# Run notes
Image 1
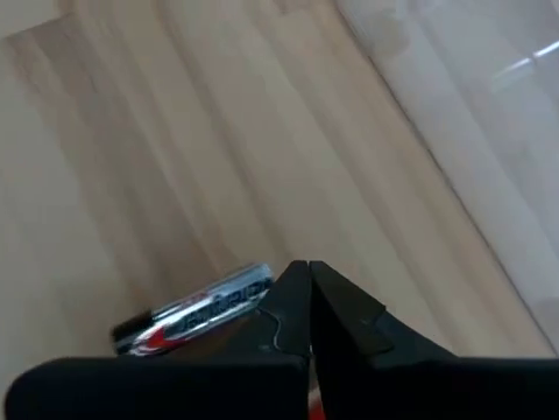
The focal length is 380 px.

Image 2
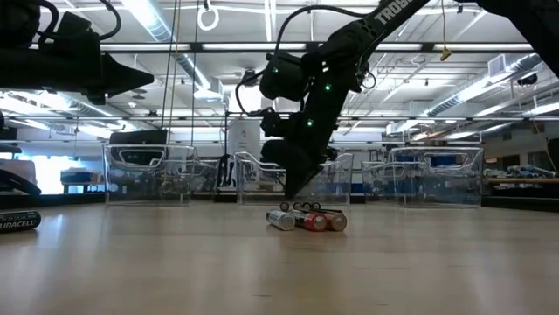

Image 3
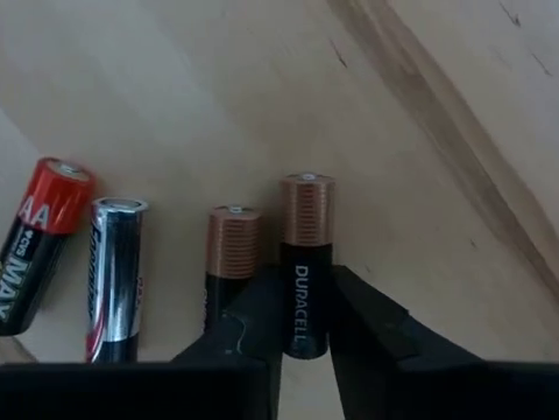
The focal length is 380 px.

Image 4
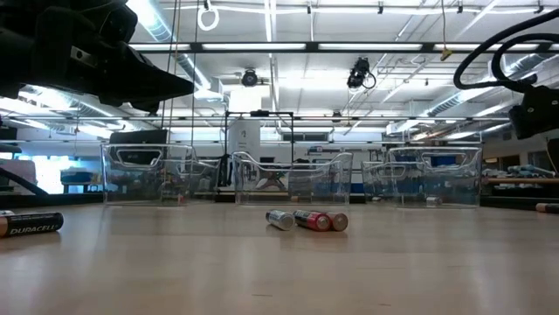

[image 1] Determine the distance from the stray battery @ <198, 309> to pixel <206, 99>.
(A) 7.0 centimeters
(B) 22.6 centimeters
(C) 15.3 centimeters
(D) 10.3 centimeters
A
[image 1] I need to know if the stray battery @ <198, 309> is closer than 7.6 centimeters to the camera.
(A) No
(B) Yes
A
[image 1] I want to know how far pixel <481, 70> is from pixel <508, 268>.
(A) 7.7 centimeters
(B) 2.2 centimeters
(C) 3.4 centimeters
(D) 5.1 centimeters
A
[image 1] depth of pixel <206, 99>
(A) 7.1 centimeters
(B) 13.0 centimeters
B
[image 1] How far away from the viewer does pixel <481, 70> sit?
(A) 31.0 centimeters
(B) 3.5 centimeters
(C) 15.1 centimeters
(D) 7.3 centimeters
C
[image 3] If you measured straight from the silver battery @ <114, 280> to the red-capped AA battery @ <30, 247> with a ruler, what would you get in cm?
2.2 centimeters.
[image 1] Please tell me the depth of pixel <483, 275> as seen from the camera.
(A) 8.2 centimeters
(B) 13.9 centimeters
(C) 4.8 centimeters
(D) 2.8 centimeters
B
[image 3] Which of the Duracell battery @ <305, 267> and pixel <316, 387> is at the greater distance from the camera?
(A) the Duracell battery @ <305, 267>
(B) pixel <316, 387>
B
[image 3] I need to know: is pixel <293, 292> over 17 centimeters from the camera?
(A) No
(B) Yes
A
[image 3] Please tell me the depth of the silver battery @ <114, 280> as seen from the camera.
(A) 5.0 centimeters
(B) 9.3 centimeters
B
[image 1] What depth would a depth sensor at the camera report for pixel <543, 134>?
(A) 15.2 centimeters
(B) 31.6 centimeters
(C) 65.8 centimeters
A
